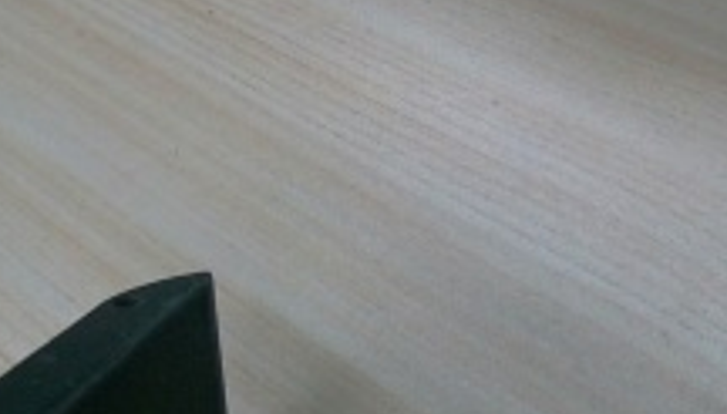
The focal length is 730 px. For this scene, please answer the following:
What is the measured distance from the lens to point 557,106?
0.128 m

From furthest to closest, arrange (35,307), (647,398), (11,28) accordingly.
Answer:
1. (11,28)
2. (35,307)
3. (647,398)

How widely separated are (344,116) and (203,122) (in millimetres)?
27

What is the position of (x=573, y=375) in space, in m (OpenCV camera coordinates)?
(0.030, 0.024, 0.101)

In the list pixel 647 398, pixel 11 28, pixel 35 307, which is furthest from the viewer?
pixel 11 28

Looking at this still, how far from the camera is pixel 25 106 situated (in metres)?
0.155

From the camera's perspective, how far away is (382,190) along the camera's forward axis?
126 millimetres

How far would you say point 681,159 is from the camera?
0.116 metres

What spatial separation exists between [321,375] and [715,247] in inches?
2.50

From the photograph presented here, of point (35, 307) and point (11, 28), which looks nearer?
point (35, 307)

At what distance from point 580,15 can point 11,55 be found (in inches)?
4.50

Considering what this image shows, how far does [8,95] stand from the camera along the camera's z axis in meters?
0.158

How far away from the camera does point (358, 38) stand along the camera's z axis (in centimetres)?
14.7

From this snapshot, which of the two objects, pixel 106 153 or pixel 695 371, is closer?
pixel 695 371

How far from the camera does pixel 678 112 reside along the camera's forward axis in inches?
4.78

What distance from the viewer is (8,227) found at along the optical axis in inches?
5.48

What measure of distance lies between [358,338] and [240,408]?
20 mm

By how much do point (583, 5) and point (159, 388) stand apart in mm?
107

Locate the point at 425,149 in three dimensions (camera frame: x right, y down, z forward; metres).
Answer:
(0.011, -0.010, 0.129)

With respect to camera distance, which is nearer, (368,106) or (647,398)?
(647,398)

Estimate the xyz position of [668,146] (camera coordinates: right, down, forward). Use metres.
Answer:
(0.052, -0.011, 0.118)

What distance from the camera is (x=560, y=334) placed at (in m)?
0.105

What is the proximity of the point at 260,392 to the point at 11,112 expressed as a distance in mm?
81
